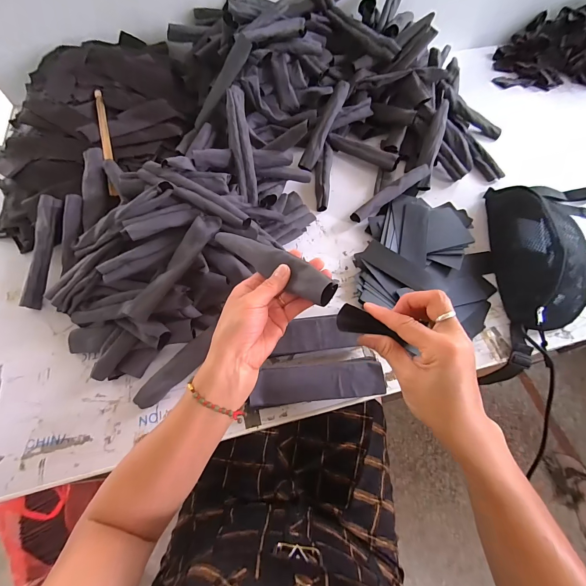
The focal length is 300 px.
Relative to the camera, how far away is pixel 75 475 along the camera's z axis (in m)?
0.373

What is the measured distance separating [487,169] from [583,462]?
1.162 metres

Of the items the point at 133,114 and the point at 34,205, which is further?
the point at 133,114

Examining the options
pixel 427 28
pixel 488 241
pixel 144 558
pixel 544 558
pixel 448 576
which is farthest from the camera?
pixel 448 576

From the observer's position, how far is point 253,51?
0.571m

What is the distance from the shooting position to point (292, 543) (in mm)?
376

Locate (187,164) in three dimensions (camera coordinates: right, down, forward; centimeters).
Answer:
(-16.7, -20.5, 46.8)

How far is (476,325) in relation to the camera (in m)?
0.489

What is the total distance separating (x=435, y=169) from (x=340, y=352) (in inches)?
18.18

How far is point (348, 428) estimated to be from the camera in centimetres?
52.1

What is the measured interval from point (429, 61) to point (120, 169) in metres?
0.745

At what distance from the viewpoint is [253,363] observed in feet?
1.017

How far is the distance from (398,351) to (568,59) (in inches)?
42.63

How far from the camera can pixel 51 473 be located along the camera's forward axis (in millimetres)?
372

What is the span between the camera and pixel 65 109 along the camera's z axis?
0.548 m

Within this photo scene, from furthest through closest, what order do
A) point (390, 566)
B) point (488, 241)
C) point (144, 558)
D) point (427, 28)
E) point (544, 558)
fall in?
point (427, 28), point (488, 241), point (390, 566), point (144, 558), point (544, 558)

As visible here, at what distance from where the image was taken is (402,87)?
0.671m

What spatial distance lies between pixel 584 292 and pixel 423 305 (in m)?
0.411

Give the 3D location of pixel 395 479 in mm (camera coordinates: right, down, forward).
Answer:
(353, 639, 1046)

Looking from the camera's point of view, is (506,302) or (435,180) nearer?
(506,302)

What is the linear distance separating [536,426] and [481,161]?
0.983 meters

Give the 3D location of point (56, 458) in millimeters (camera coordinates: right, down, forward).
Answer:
(-306, 214, 381)

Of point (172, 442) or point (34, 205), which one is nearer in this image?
point (172, 442)
